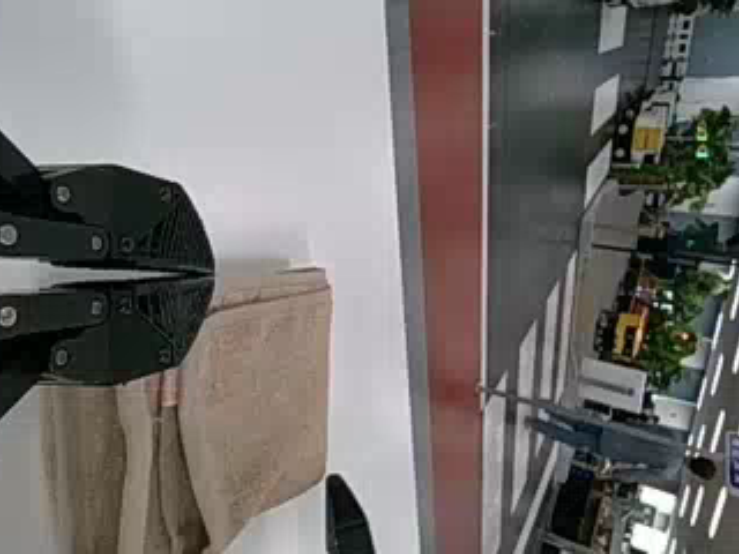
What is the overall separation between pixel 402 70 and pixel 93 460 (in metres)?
2.06

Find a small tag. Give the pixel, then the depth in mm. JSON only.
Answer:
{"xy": [169, 386], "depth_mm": 287}

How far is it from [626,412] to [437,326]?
5.89m

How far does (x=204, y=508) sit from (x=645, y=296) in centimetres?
1128.9

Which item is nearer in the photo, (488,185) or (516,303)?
(488,185)

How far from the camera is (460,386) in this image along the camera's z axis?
11.169ft

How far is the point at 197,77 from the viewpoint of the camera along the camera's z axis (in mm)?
311

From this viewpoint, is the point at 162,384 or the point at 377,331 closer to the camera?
the point at 162,384

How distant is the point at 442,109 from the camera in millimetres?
2455

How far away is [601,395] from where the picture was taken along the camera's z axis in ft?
23.54

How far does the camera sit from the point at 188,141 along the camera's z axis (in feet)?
1.03

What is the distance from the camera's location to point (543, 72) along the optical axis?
3.88 m

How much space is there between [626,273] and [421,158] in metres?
9.40

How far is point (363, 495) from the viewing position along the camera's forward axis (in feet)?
1.93

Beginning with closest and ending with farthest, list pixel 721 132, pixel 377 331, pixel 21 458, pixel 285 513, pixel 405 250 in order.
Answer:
pixel 21 458, pixel 285 513, pixel 377 331, pixel 405 250, pixel 721 132

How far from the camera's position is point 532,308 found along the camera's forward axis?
15.502ft

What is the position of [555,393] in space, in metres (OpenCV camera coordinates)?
(2.431, 1.524, 6.465)

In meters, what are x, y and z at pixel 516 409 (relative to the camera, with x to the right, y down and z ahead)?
(1.413, 1.278, 4.776)
